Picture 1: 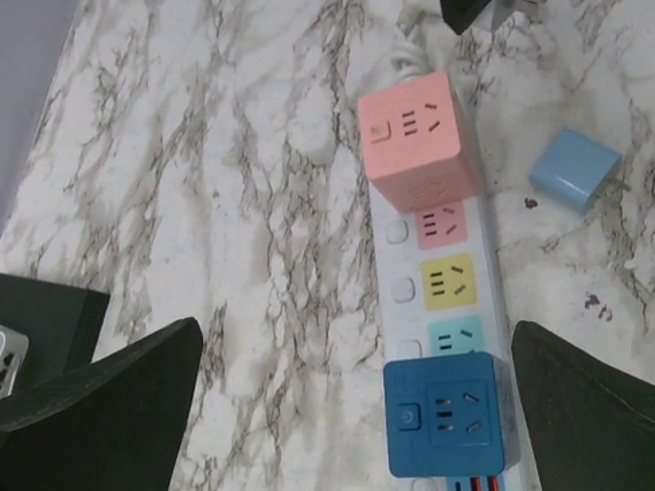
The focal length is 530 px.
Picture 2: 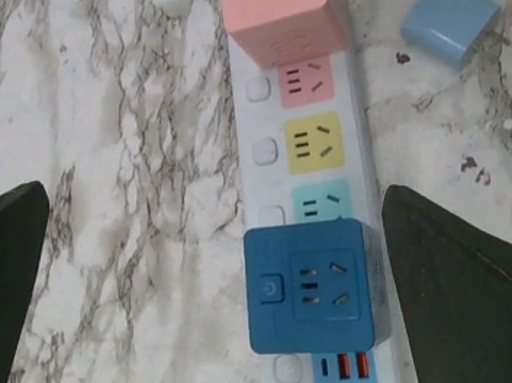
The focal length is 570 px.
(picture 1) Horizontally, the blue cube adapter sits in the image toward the right.
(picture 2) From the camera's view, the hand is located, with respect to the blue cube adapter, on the left.
